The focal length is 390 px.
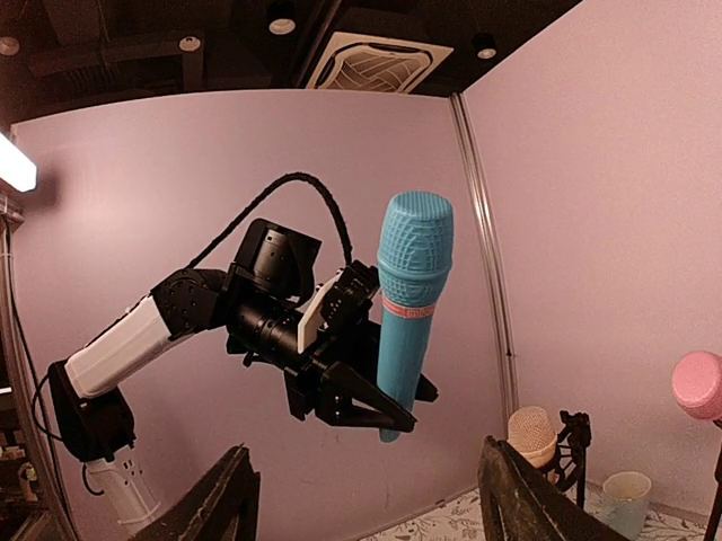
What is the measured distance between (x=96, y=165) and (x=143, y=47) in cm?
216.4

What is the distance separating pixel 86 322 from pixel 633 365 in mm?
983

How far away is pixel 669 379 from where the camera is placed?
0.488m

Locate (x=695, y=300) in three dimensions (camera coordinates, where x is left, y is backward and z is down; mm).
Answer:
(-520, -442, 50)

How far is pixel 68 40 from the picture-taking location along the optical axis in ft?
5.328

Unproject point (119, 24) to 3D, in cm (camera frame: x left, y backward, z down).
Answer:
(154.7, -175.8, -155.2)

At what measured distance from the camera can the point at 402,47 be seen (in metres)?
2.423

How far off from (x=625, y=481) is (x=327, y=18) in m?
2.626

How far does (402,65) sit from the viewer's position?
104.93 inches

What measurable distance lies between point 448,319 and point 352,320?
0.584 metres

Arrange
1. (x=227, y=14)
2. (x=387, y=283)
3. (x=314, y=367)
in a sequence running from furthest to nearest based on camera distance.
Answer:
1. (x=227, y=14)
2. (x=314, y=367)
3. (x=387, y=283)

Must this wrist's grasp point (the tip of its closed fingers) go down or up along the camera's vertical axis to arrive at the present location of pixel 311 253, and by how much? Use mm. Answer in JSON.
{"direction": "up", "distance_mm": 67}

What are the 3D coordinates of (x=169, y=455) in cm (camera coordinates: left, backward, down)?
(35.6, -59.1, 34.7)

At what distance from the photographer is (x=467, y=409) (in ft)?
2.749

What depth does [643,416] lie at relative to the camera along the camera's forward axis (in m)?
0.533

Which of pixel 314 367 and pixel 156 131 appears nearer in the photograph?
pixel 314 367

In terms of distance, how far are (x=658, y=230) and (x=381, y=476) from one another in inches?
28.16

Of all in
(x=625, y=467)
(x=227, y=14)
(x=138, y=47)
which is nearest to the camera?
(x=625, y=467)

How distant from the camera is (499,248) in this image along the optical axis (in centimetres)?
87.1

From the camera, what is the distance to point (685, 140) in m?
0.418

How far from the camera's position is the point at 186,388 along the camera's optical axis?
62.1cm

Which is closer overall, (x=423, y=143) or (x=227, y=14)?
(x=423, y=143)

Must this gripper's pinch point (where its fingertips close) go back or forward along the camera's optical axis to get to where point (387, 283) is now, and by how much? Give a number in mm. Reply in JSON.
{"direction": "forward", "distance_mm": 136}

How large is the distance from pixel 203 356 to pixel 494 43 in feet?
9.400

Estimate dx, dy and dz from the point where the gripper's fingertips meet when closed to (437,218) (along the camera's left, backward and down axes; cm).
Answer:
(-4.0, -11.4, -8.0)

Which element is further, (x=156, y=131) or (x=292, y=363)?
(x=156, y=131)

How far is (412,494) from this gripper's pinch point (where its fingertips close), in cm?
82.0
